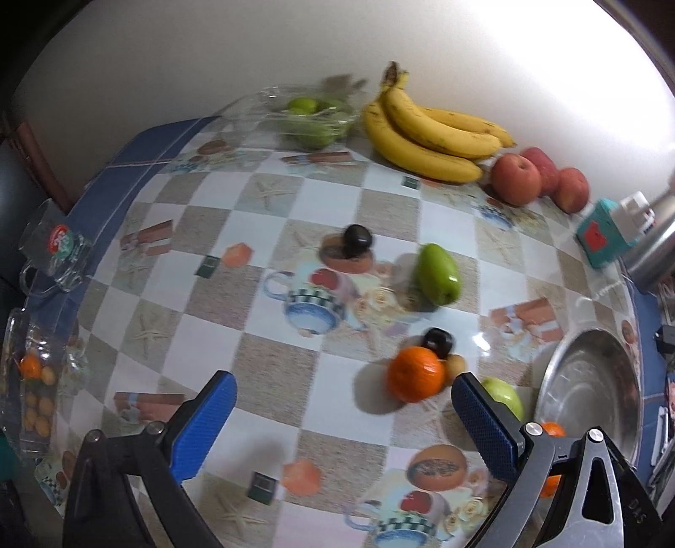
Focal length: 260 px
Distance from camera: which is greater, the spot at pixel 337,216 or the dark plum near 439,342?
the spot at pixel 337,216
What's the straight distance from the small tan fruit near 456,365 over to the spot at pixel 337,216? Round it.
0.18 metres
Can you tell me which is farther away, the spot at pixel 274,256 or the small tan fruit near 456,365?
the spot at pixel 274,256
